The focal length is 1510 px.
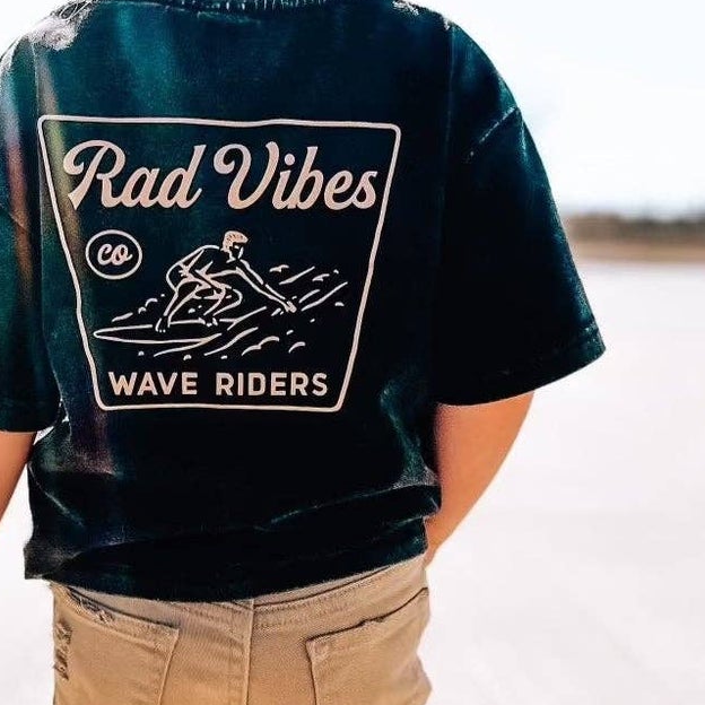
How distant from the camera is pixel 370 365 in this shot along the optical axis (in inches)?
48.9

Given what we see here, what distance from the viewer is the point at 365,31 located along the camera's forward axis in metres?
1.22

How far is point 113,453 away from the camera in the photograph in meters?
1.22

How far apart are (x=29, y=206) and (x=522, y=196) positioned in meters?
0.42

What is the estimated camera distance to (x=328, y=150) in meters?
1.20

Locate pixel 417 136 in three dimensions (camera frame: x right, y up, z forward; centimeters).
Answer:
(5, 18, 123)

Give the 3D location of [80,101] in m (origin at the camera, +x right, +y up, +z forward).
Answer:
(-0.22, 0.20, 1.19)

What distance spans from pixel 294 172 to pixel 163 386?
20cm

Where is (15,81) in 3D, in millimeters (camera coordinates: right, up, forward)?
(-275, 220, 1207)

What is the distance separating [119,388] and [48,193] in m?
0.17

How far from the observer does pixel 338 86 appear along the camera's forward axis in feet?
3.93

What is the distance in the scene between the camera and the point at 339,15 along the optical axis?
3.99ft

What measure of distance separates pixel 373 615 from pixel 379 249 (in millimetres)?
304

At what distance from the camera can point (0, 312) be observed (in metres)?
1.25

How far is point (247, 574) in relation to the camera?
1.21 meters

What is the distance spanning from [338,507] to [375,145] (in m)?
0.30

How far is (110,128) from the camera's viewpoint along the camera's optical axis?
3.88 feet

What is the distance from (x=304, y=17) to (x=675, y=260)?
19.3 meters
